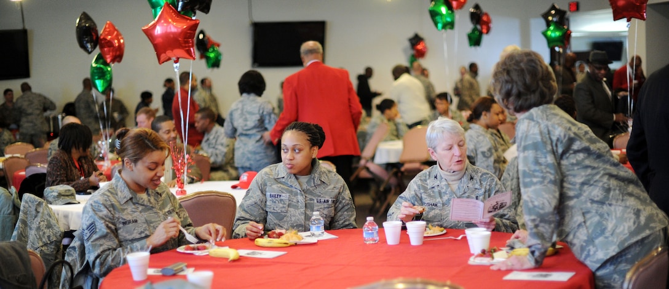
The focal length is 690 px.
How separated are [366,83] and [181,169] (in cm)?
948

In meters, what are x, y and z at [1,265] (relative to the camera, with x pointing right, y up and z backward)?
(-1.14, -0.41, -2.37)

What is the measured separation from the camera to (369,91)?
13.9 metres

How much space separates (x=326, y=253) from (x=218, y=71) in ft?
38.0

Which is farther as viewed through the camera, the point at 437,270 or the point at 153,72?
the point at 153,72

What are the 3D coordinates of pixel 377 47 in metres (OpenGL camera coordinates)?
(0.90, 2.04, -14.55)

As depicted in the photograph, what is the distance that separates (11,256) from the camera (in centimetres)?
243

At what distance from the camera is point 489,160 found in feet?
17.7

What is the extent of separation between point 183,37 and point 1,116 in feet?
29.9

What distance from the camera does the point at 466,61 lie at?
556 inches

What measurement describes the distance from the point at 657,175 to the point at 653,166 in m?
0.04

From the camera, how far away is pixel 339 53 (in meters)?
14.3

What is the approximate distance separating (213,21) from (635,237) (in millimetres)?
12339

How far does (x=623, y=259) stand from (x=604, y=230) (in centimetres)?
11

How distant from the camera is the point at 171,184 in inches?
191

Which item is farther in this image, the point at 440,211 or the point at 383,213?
the point at 383,213

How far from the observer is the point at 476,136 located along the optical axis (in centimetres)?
546

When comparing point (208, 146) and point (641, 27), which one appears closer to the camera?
point (208, 146)

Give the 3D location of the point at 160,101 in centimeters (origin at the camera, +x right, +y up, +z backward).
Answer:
(-349, 86, -1384)

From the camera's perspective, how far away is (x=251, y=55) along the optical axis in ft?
45.8

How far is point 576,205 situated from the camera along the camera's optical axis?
7.13 feet

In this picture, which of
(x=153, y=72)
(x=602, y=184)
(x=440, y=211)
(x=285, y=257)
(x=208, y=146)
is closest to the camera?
(x=602, y=184)

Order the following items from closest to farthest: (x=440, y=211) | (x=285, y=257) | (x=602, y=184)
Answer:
(x=602, y=184) → (x=285, y=257) → (x=440, y=211)
